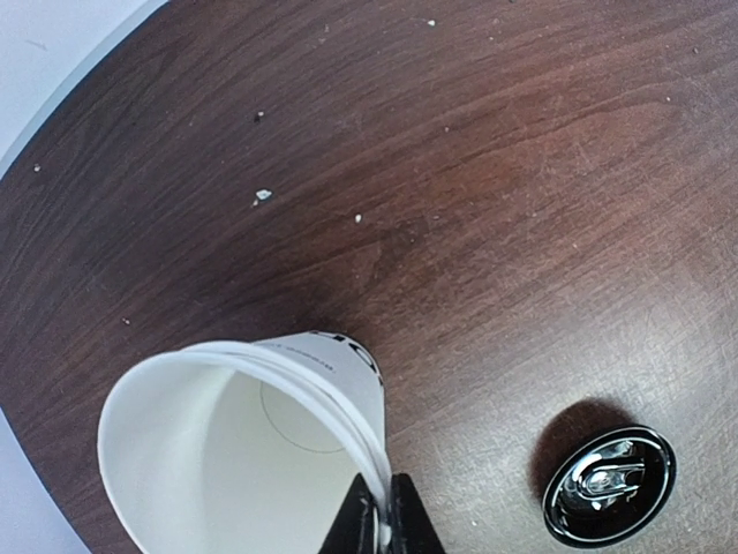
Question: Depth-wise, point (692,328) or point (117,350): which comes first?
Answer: Of the two, point (692,328) and point (117,350), the one nearest the camera is point (692,328).

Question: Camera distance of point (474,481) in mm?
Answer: Point (474,481) is at a depth of 210 mm.

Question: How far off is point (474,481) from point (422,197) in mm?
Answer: The distance from point (422,197) to point (474,481) is 168 mm.

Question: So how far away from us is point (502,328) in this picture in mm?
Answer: Point (502,328) lies at roughly 200 mm from the camera.

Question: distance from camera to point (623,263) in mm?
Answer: The range from the camera to point (623,263) is 190 mm.

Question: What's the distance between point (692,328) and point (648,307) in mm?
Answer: The distance of point (692,328) from point (648,307) is about 41 mm.

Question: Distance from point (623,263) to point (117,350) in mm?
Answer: The straight-line distance between point (117,350) and point (623,263) is 325 mm.

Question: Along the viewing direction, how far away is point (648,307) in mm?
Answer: The depth of point (648,307) is 191 mm.

